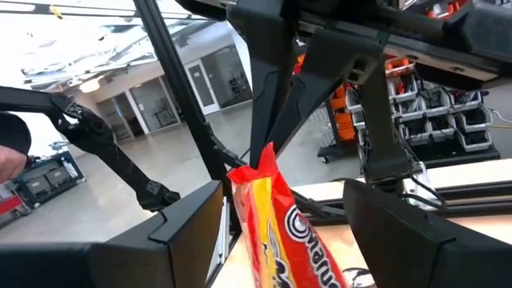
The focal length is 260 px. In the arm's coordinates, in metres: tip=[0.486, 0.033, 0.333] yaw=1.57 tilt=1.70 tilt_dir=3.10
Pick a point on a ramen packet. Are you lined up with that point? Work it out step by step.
Ramen packet: pixel (292, 261)
Going straight down, the gripper lands at: (286, 201)
Error right in the picture ≈ -0.005 m (measured parallel to the ground, though from here the point appears right of the landing spot)
Error up in the picture ≈ -0.011 m
Picture right, in the arm's axes = (cos(yaw), sin(yaw)) = (cos(1.57), sin(1.57)) = (0.001, 1.000)
Picture up, in the arm's axes = (-sin(yaw), cos(yaw)) = (-1.000, 0.001)
Move = error right × picture right + error up × picture up = -0.005 × (0.001, 1.000) + (-0.011) × (-1.000, 0.001) = (0.011, -0.005) m
Goal = tip + move = (0.486, 0.033) + (0.011, -0.005) = (0.497, 0.028) m
Distance to move = √(0.011² + (-0.005)²) = 0.012 m
Lined up (within 0.02 m)? 0.012 < 0.02, so yes
